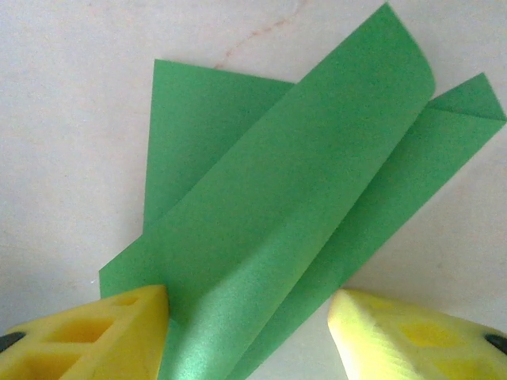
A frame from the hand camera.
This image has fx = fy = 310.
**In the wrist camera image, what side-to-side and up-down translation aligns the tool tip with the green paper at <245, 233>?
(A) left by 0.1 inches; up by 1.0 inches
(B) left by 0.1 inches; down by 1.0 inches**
(A) left by 0.1 inches; up by 1.0 inches

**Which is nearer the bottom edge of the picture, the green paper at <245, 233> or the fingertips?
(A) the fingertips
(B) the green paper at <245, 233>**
(A) the fingertips

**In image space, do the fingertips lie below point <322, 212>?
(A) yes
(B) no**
(A) yes

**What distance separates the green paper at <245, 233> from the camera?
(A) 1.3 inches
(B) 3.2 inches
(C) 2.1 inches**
(B) 3.2 inches

